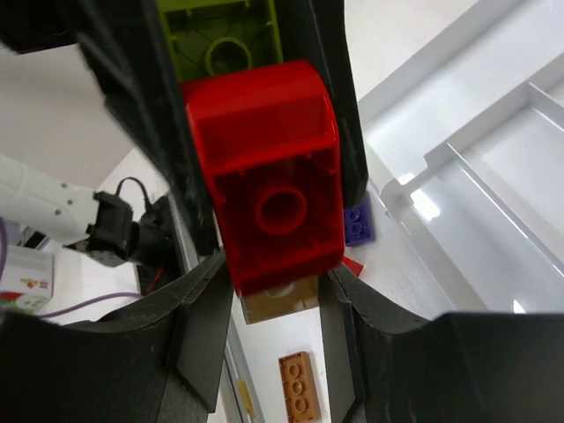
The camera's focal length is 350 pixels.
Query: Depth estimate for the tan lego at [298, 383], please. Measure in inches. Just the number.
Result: 13.8
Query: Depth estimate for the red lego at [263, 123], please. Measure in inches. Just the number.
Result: 3.0
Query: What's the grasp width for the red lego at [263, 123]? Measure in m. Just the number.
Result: 0.031
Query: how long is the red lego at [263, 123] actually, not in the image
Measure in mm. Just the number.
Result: 56
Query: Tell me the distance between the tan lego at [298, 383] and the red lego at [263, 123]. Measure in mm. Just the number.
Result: 337
